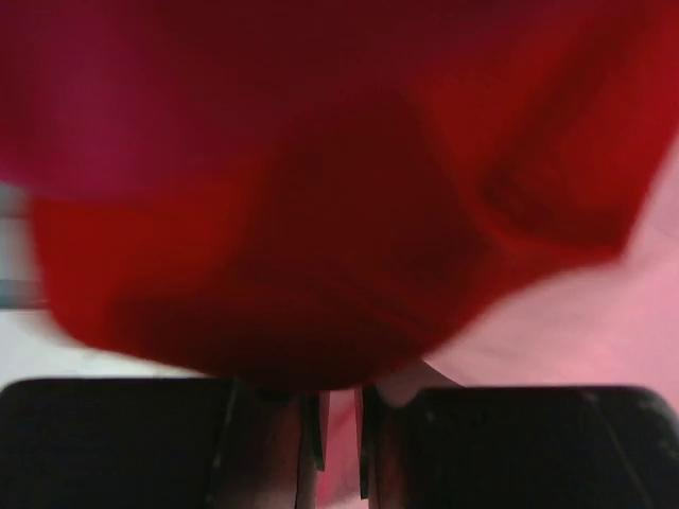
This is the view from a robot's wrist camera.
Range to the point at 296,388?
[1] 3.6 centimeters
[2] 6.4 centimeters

[2] 6.4 centimeters

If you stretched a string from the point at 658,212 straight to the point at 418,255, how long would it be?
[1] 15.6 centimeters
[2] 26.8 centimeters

[1] 15.6 centimeters

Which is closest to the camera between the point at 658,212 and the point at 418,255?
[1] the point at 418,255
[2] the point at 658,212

[1] the point at 418,255

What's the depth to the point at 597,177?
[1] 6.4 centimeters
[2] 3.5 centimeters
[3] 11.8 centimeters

[1] 6.4 centimeters

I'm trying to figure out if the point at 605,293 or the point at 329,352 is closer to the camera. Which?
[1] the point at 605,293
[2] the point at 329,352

[2] the point at 329,352

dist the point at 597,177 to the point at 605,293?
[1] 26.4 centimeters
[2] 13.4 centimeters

[2] 13.4 centimeters

